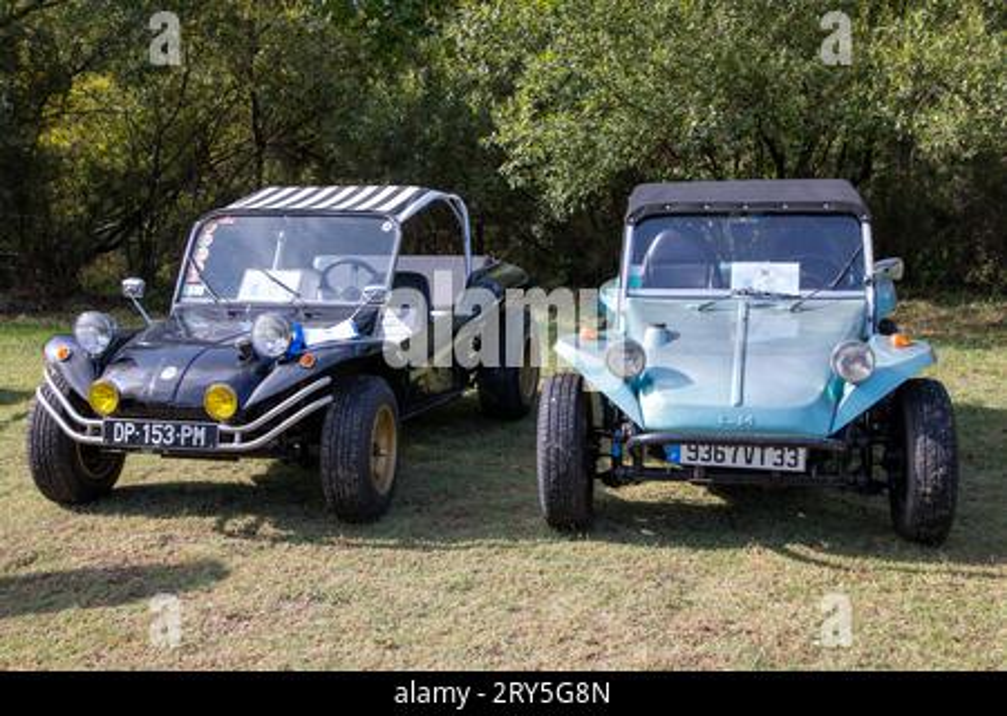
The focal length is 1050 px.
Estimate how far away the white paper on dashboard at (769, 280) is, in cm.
535.2
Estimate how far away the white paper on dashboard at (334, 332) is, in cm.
534.4
